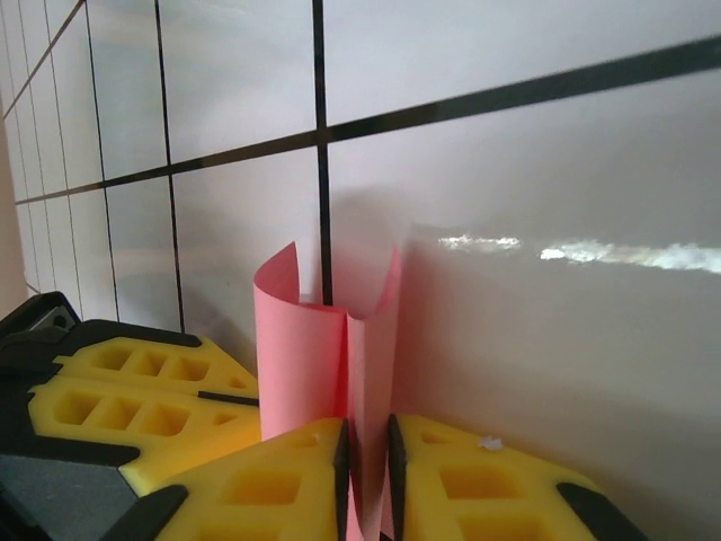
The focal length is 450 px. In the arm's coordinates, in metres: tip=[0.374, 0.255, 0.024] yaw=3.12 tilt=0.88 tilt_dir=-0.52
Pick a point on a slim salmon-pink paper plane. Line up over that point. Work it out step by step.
Slim salmon-pink paper plane: at (323, 360)
Spot straight below the gripper: (369, 439)
Gap right in the image ≈ -0.005 m
Gap up in the image ≈ 0.018 m
Image right, in the arm's axes = (cos(yaw), sin(yaw)) = (cos(3.12), sin(3.12)) = (-1.000, 0.022)
Image up, in the arm's axes = (-sin(yaw), cos(yaw)) = (-0.022, -1.000)
Move = gap right * image right + gap up * image up = -0.005 * (-1.000, 0.022) + 0.018 * (-0.022, -1.000) = (0.005, -0.018) m
Target = tip + move = (0.374, 0.255) + (0.005, -0.018) = (0.379, 0.237) m
Distance to move = sqrt(0.005^2 + (-0.018)^2) = 0.019 m
Lined up before the move (within 0.02 m)? 0.019 < 0.02, so yes
